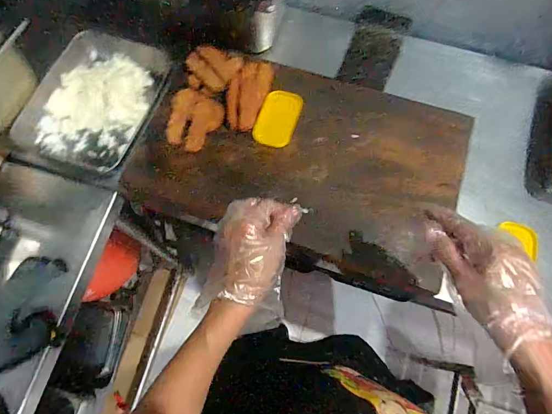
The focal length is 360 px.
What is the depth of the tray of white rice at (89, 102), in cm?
63.2
